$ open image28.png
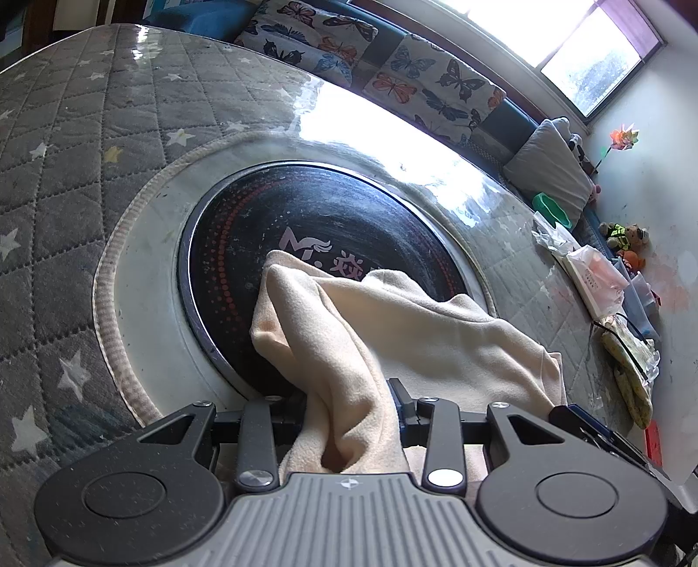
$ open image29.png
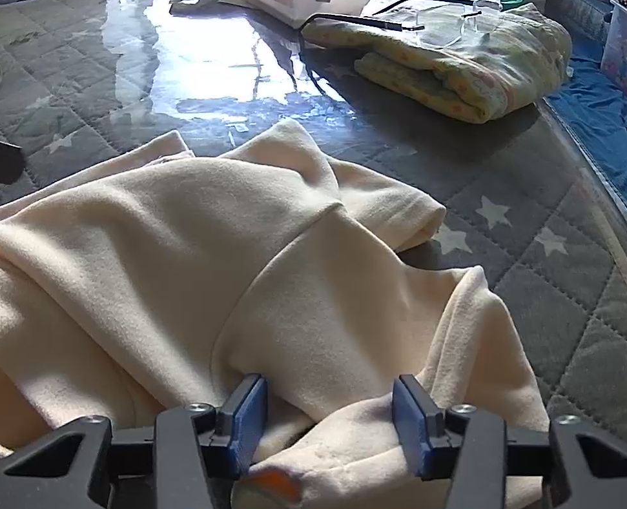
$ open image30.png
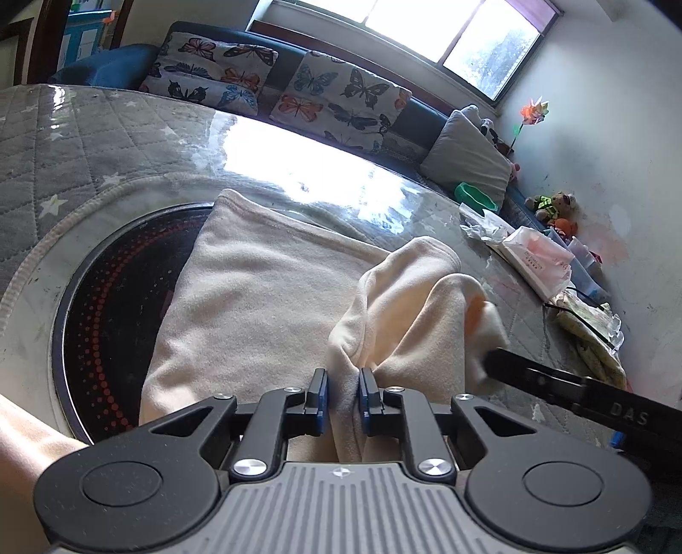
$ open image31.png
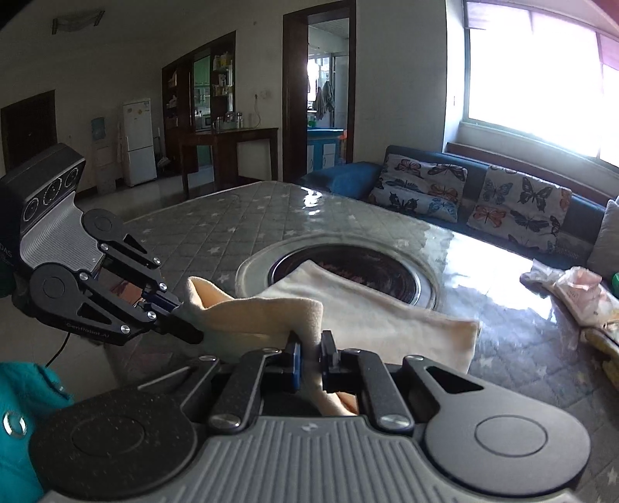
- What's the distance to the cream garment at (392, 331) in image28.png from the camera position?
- 18.8 centimeters
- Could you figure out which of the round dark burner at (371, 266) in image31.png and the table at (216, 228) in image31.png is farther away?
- the table
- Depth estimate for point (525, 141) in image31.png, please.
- 174.6 centimeters
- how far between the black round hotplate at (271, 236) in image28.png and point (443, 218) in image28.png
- 19.8 centimeters
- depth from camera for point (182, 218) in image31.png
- 68.1 centimeters
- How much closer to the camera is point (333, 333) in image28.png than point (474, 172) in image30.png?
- 155.3 centimeters
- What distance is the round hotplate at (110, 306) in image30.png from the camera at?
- 14.3 centimeters
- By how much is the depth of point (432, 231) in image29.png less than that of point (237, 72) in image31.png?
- 255.7 centimeters
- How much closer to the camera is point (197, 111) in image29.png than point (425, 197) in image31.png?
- 139.4 centimeters
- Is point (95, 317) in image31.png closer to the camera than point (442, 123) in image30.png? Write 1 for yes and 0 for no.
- 1
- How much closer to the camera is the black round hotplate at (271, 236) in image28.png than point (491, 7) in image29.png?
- 17.2 centimeters
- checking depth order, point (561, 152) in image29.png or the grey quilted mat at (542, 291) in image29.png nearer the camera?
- the grey quilted mat at (542, 291) in image29.png
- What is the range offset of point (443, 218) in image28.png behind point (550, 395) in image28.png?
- 10.2 centimeters
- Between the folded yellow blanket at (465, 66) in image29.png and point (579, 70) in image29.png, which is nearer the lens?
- the folded yellow blanket at (465, 66) in image29.png
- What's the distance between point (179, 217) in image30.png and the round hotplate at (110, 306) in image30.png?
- 9.3 centimeters
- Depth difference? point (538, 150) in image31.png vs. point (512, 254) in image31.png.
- 114.9 centimeters
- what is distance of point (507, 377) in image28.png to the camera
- 21.0 centimeters
